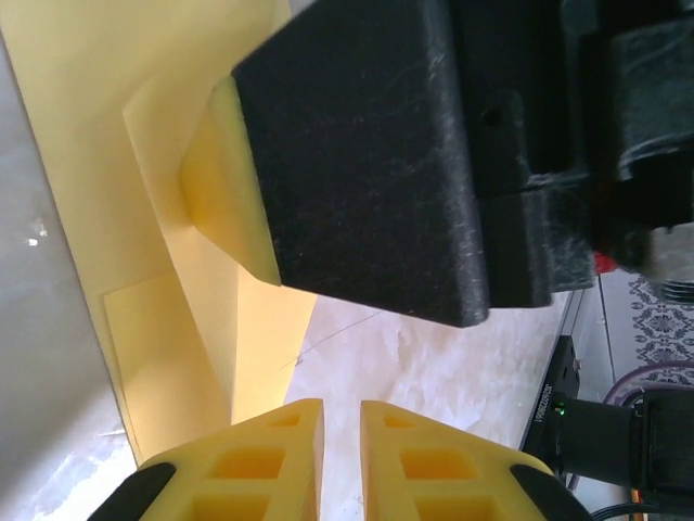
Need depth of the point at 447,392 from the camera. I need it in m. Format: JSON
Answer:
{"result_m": 0.241}
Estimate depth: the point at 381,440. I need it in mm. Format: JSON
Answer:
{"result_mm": 73}
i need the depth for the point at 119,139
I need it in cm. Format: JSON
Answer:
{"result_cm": 10.7}
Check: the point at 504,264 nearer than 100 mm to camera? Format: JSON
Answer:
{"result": true}
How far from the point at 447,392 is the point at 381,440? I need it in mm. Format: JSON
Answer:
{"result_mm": 182}
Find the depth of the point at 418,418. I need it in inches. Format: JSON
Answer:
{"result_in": 3.2}
